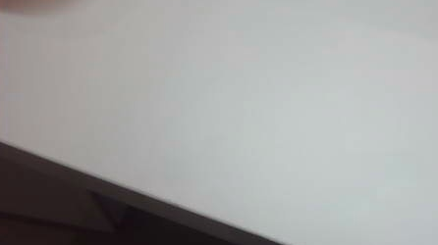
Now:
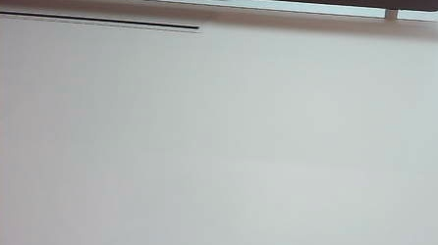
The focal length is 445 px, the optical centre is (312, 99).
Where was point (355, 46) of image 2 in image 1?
out of view
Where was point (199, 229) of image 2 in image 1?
[368, 101]
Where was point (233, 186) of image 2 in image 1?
[398, 63]
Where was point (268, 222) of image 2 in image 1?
[433, 107]
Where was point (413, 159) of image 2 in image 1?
out of view
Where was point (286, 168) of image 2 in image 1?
out of view
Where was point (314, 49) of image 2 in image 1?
out of view
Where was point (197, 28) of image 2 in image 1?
out of view
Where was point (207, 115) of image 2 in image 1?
out of view
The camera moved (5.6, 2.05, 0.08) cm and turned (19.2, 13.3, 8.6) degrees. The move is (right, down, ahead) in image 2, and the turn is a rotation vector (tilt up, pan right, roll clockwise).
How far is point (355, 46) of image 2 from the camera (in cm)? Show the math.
Same point in image 1: out of view, so can't triangulate
Estimated depth: about 70.6 cm
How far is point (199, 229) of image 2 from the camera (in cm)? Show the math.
Same point in image 1: (368, 101)
Lens distortion: small
With the camera's turn undone = (368, 101) rotated by (-19.2, -13.3, -8.6) degrees = (275, 255)
Disparity in x = 275 - 199 = 76 px
Pixels from centre = 275 - 312 = -37 px
Depth = (focal length * move right - pixels from centre * move ahead) / disparity = (445 * 5.6 - (-37) * 0.08) / 76 = (2492 - (-2.96)) / 76 = 2494.96 / 76 = 32.8 cm
